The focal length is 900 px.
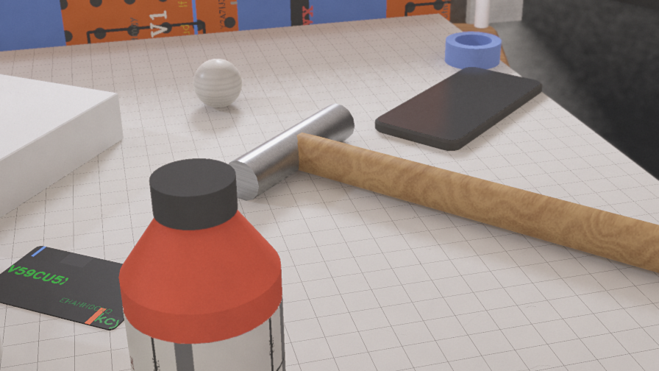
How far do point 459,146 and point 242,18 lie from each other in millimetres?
332

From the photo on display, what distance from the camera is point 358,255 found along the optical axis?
499mm

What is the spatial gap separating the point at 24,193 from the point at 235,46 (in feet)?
1.051

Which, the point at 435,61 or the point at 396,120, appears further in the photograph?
the point at 435,61

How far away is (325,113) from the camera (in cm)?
61.4

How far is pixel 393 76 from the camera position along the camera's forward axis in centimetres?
75.3

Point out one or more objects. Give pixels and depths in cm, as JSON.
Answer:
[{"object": "hammer", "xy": [440, 190], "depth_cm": 52.6}, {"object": "phone", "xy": [458, 108], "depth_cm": 66.7}, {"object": "bottle", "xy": [201, 279], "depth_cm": 30.5}]

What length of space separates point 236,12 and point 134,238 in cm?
39.8

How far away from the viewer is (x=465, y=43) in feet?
2.609

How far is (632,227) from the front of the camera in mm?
474

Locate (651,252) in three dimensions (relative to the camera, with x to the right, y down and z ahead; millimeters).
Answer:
(167, 35, 466)

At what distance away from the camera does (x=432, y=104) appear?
0.676m

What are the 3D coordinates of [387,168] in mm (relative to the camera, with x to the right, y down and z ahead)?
(35, -10, 546)

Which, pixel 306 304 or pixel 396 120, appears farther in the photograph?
pixel 396 120

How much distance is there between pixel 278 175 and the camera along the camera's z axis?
562 mm

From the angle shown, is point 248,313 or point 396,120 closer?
point 248,313

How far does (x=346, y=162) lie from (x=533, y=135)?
16.0 cm

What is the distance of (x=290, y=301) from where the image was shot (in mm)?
459
